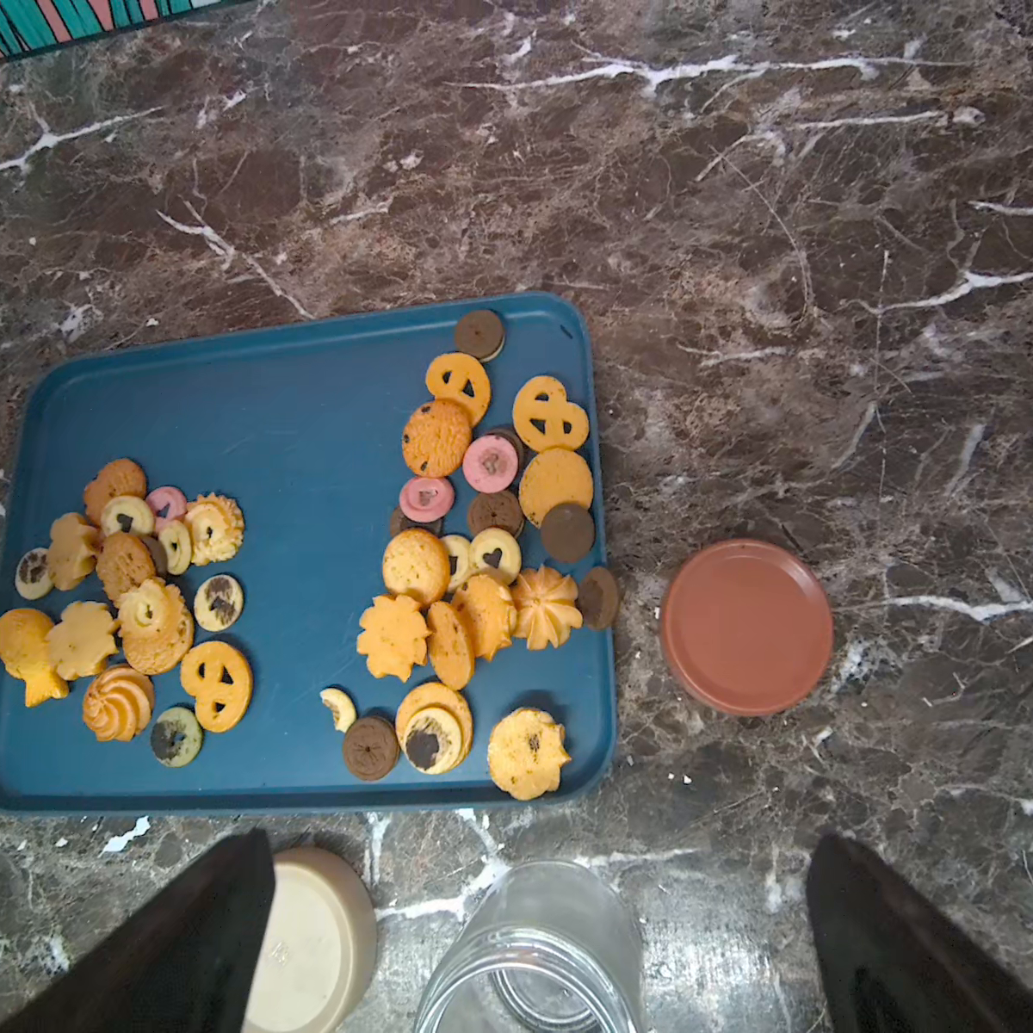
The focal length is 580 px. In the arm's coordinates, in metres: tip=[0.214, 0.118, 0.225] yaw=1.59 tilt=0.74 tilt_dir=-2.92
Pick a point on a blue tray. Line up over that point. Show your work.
Blue tray: at (266, 417)
Where the gripper would land: (612, 750)
Gap right in the picture ≈ -0.216 m
Gap up in the picture ≈ 0.182 m
Picture right, in the arm's axes = (cos(yaw), sin(yaw)) = (cos(1.59), sin(1.59)) = (-0.019, 1.000)
Picture up, in the arm's axes = (-sin(yaw), cos(yaw)) = (-1.000, -0.019)
Move = gap right · picture right + gap up · picture up = -0.216 · (-0.019, 1.000) + 0.182 · (-1.000, -0.019) = (-0.178, -0.219) m
New position = tip + move = (0.214, 0.118) + (-0.178, -0.219) = (0.036, -0.101) m
Length of the move = √((-0.178)² + (-0.219)²) = 0.282 m
Lined up to begin with (within 0.02 m)? 0.282 ≥ 0.02, so no
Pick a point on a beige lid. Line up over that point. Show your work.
Beige lid: at (318, 952)
Where the gripper would land: (612, 750)
Gap right in the picture ≈ -0.148 m
Gap up in the picture ≈ -0.091 m
Picture right, in the arm's axes = (cos(yaw), sin(yaw)) = (cos(1.59), sin(1.59)) = (-0.019, 1.000)
Picture up, in the arm's axes = (-sin(yaw), cos(yaw)) = (-1.000, -0.019)
Move = gap right · picture right + gap up · picture up = -0.148 · (-0.019, 1.000) + (-0.091) · (-1.000, -0.019) = (0.094, -0.146) m
New position = tip + move = (0.214, 0.118) + (0.094, -0.146) = (0.308, -0.028) m
Length of the move = √(0.094² + (-0.146)²) = 0.174 m
Lined up to begin with (within 0.02 m)? 0.174 ≥ 0.02, so no
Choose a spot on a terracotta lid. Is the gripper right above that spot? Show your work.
Terracotta lid: at (748, 611)
Where the gripper would land: (612, 750)
Gap right in the picture ≈ 0.069 m
Gap up in the picture ≈ 0.063 m
Picture right, in the arm's axes = (cos(yaw), sin(yaw)) = (cos(1.59), sin(1.59)) = (-0.019, 1.000)
Picture up, in the arm's axes = (-sin(yaw), cos(yaw)) = (-1.000, -0.019)
Move = gap right · picture right + gap up · picture up = 0.069 · (-0.019, 1.000) + 0.063 · (-1.000, -0.019) = (-0.064, 0.068) m
New position = tip + move = (0.214, 0.118) + (-0.064, 0.068) = (0.150, 0.186) m
Length of the move = √((-0.064)² + 0.068²) = 0.093 m
Lined up (within 0.02 m)? 0.093 ≥ 0.02, so no
